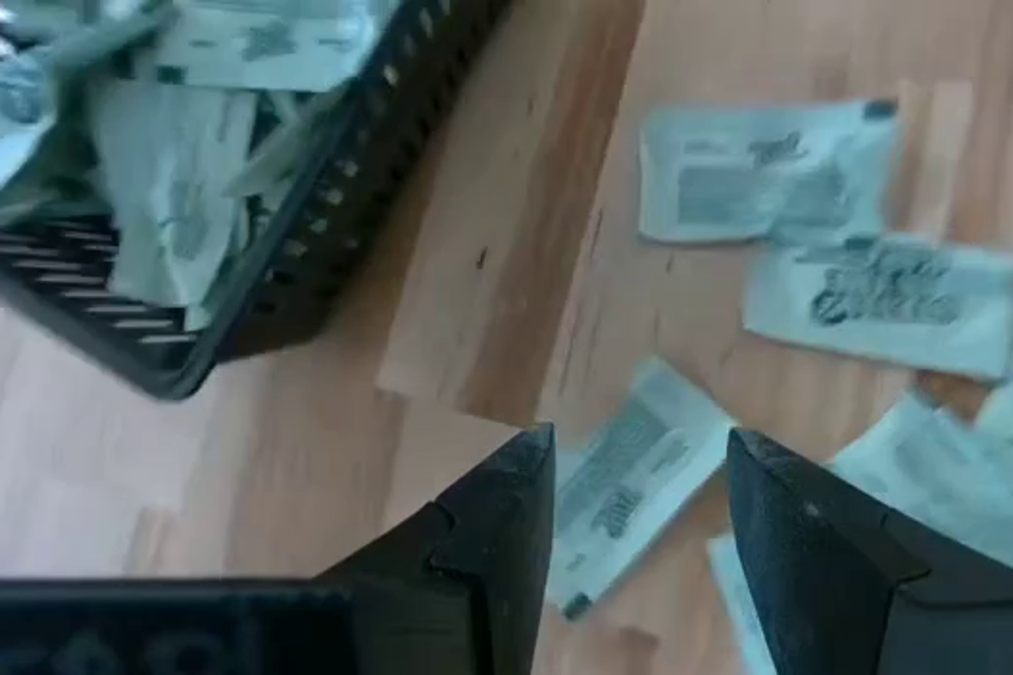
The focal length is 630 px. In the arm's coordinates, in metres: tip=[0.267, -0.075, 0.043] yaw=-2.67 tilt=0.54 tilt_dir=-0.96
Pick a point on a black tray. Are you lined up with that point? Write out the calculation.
Black tray: at (43, 262)
Spot straight below the gripper: (650, 463)
Gap right in the image ≈ -0.130 m
Gap up in the image ≈ 0.043 m
Image right, in the arm's axes = (cos(yaw), sin(yaw)) = (cos(-2.67), sin(-2.67)) = (-0.891, -0.454)
Image up, in the arm's axes = (-sin(yaw), cos(yaw)) = (0.454, -0.891)
Move = gap right * image right + gap up * image up = -0.130 * (-0.891, -0.454) + 0.043 * (0.454, -0.891) = (0.135, 0.021) m
Goal = tip + move = (0.267, -0.075) + (0.135, 0.021) = (0.402, -0.054) m
Length of the move = sqrt(0.135^2 + 0.021^2) = 0.137 m
Lined up (within 0.02 m)? 0.137 >= 0.02, so no
